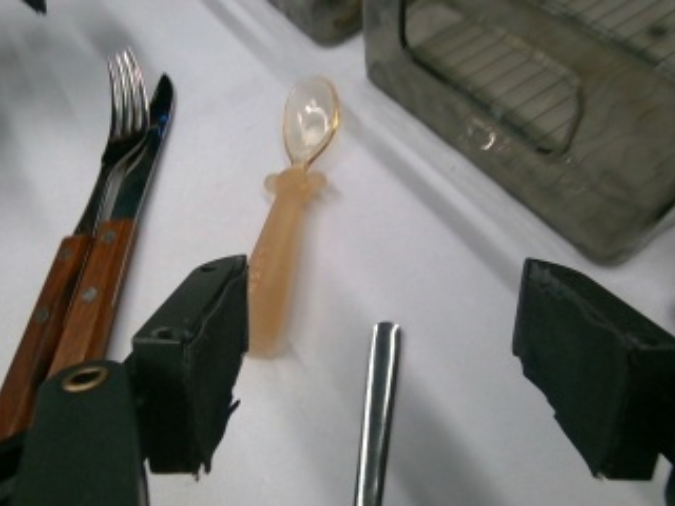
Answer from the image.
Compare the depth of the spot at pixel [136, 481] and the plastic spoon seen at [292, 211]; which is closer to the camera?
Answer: the spot at pixel [136, 481]
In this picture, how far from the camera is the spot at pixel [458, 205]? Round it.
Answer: around 19 cm
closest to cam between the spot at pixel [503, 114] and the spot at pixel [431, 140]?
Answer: the spot at pixel [503, 114]
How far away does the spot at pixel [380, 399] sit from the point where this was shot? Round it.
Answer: around 15 cm
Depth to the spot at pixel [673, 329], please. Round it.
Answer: around 15 cm
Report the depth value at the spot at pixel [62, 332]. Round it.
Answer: around 17 cm
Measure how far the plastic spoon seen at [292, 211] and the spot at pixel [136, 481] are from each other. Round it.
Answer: around 14 cm
